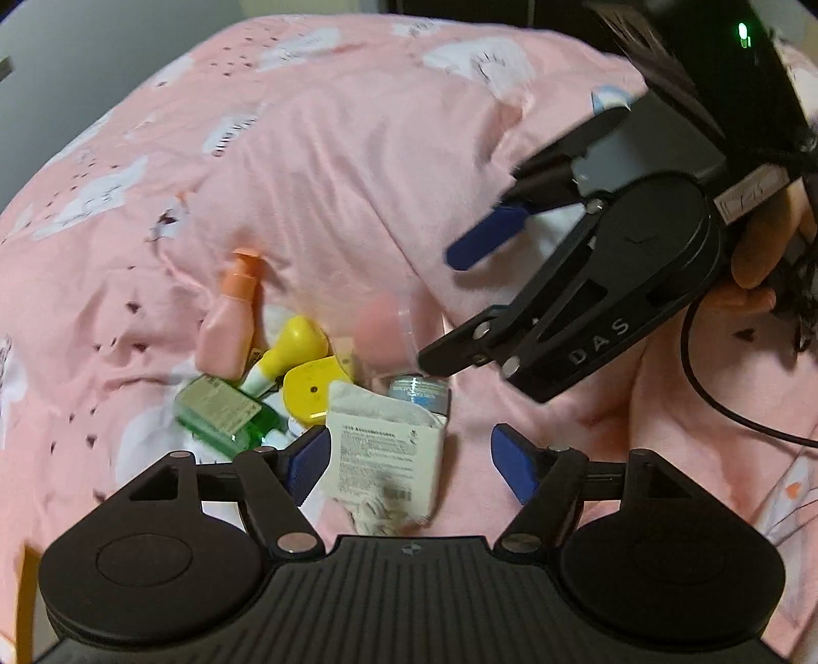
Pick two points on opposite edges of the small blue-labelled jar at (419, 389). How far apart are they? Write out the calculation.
Actual span ≈ 4.0 cm
Edges: (395, 377), (450, 406)
Span in the image = √((450 - 395)² + (406 - 377)²) = 62 px
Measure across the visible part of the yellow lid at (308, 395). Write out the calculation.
Actual span ≈ 4.7 cm
Edges: (287, 411), (344, 370)
Span in the image = √((344 - 287)² + (411 - 370)²) = 70 px
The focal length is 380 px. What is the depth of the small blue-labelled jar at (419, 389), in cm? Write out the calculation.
Distance = focal length · actual span / span in the image = 380 · 4.0 / 62 = 24.5 cm
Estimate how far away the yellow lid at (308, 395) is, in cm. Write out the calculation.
Distance = focal length · actual span / span in the image = 380 · 4.7 / 70 = 25.5 cm
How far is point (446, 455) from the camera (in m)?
0.231
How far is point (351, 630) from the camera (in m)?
0.039
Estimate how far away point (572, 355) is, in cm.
10.1
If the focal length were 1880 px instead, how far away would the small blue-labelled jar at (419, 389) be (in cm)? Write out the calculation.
Distance = focal length · actual span / span in the image = 1880 · 4.0 / 62 = 121.3 cm
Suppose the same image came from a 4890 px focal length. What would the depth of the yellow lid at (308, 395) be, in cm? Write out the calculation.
Distance = focal length · actual span / span in the image = 4890 · 4.7 / 70 = 328.3 cm
